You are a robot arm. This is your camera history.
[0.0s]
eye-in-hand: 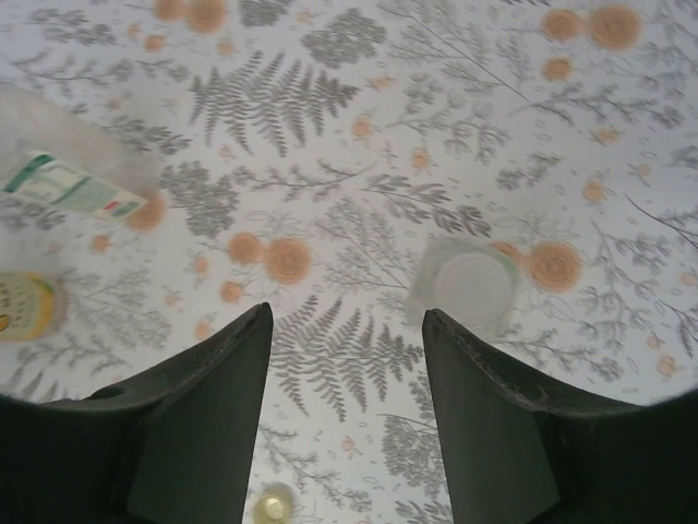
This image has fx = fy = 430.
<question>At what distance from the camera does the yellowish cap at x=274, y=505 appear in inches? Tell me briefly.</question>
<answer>About 13.8 inches from the camera.</answer>
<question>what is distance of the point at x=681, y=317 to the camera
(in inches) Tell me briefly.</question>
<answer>Close to 12.5 inches.</answer>
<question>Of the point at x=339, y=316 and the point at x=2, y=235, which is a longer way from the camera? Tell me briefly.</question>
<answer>Farther: the point at x=2, y=235</answer>
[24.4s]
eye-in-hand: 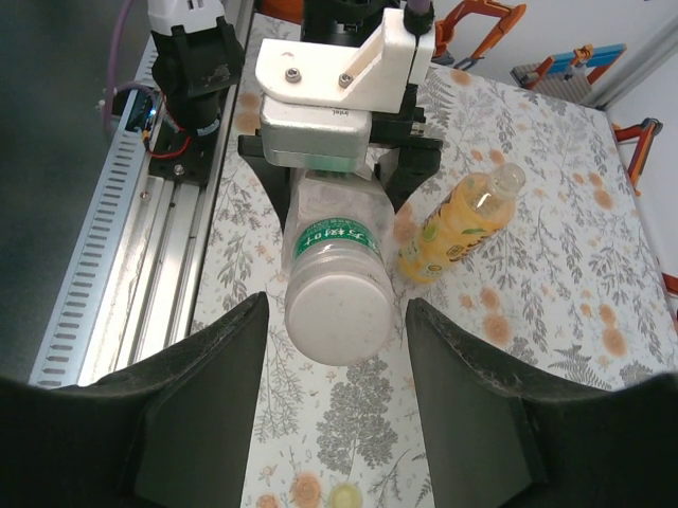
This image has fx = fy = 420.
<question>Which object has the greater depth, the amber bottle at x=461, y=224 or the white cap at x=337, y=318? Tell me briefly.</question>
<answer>The amber bottle is farther.</answer>
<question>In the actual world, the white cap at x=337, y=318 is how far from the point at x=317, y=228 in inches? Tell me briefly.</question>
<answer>Around 1.8 inches, point to point.</answer>
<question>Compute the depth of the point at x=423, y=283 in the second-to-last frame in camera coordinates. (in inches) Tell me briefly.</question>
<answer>Close to 13.8 inches.</answer>
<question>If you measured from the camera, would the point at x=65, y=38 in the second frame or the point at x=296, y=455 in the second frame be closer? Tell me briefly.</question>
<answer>The point at x=296, y=455 in the second frame is the nearer one.</answer>
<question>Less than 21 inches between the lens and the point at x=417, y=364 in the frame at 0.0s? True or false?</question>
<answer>true</answer>
